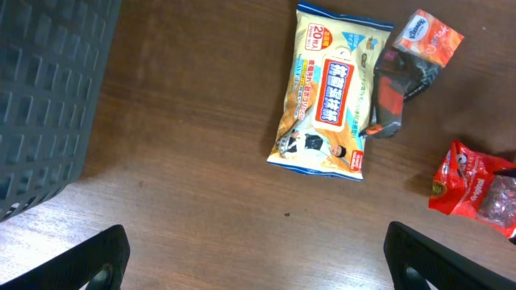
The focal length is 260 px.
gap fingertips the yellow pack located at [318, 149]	11 inches.
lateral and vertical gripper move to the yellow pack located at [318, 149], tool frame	3 inches right, 3 inches down.
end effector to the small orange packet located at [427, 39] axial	12 inches.
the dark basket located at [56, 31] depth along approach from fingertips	8 inches.
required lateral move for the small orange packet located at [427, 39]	Right.
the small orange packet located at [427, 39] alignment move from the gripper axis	9 inches right, 2 inches up.
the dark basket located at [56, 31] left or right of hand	Left.
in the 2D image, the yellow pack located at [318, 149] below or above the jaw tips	Above.
